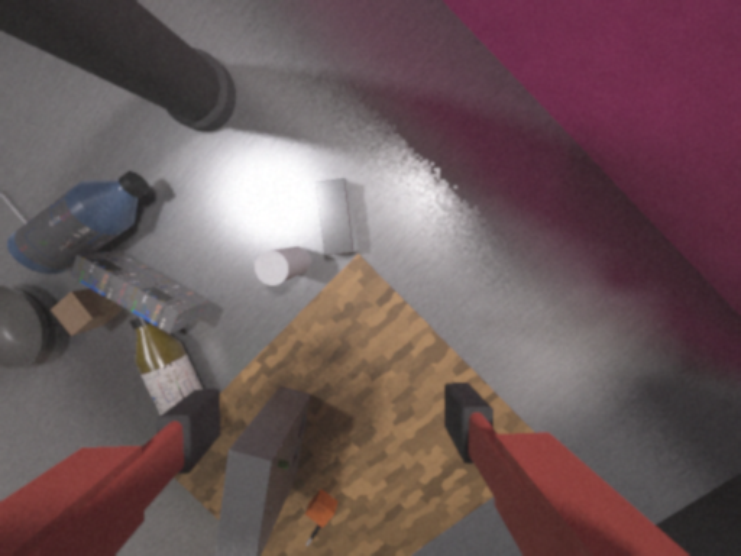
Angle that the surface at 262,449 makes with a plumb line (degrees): 0
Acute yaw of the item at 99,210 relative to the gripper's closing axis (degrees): 30
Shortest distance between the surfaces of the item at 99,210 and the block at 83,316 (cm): 3.4
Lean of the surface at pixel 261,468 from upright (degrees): 89
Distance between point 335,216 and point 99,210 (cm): 28.7
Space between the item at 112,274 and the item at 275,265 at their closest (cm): 12.7
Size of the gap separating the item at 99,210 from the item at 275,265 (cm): 18.4
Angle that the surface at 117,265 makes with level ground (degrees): 90
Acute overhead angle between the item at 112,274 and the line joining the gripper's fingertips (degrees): 29
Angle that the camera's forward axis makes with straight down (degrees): 11
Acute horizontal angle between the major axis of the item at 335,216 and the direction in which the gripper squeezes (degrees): 84
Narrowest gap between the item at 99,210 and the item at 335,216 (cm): 22.1
